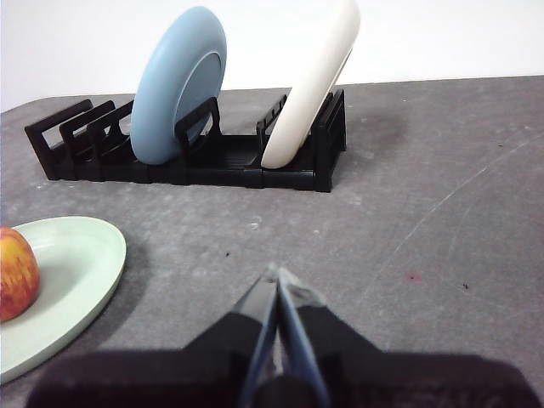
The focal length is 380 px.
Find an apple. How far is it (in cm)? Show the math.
Location: (15, 274)
Edge pixels: (20, 234), (20, 314)
Size in the image = 314 - 234 = 80 px
True size ≈ 6.4 cm
Distance = focal length * true size / size in the image = 380 * 6.4 / 80 = 30.4 cm
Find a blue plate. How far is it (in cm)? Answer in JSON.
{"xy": [176, 86], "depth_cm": 40.0}
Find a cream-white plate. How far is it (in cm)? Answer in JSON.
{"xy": [310, 80], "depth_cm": 33.9}
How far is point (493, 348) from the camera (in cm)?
23.7
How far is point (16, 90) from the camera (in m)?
0.97
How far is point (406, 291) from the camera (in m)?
0.29
